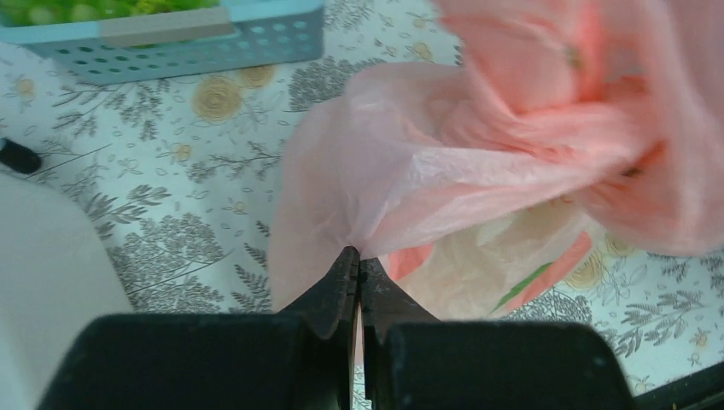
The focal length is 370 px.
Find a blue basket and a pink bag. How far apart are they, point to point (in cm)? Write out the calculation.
Blue basket: pixel (248, 33), depth: about 25.2 cm
Pink bag: pixel (446, 145), depth: about 11.9 cm
Difference across the image: about 14.7 cm
Depth difference = 25.2 - 11.9 = 13.3 cm
Straight-line distance = sqrt(difference across the image^2 + depth difference^2) = sqrt(14.7^2 + 13.3^2) = 19.8 cm
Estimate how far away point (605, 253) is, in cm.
29.7
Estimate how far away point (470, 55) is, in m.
0.11
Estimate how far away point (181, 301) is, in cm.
27.9
